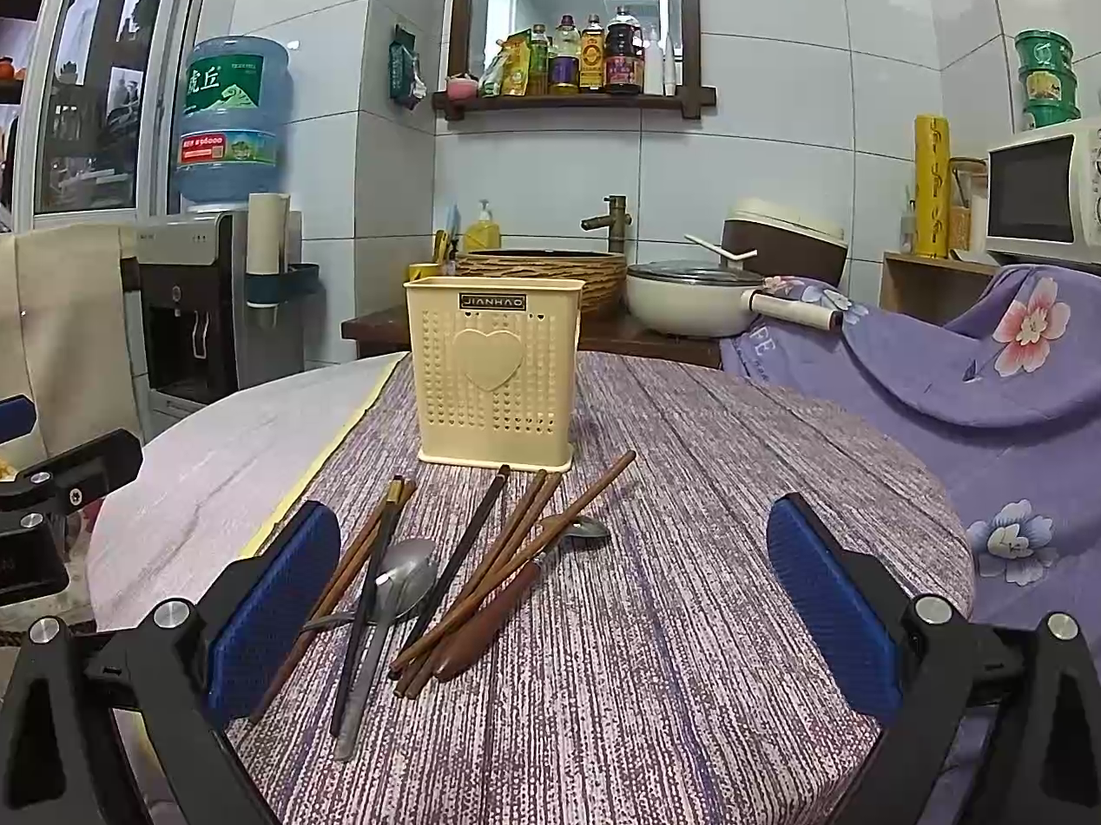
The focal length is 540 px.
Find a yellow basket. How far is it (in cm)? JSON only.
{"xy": [491, 341], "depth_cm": 41.8}
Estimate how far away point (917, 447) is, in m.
0.65
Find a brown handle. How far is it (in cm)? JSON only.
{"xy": [480, 631], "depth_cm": 23.4}
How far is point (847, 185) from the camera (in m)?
1.24
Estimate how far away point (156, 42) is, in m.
0.90
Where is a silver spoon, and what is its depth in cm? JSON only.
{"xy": [408, 565], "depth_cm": 27.4}
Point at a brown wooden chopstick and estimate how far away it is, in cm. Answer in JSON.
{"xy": [553, 529], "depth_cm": 31.2}
